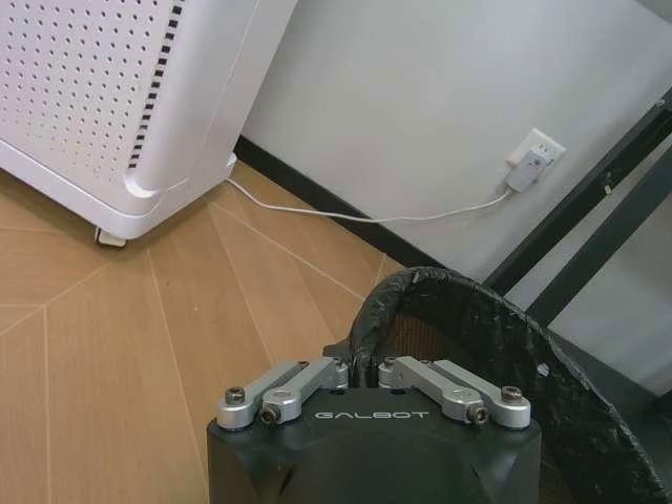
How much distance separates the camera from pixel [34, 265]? 55 centimeters.
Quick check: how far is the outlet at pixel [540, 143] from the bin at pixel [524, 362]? 73 centimeters.
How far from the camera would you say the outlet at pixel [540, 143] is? 87 centimeters.
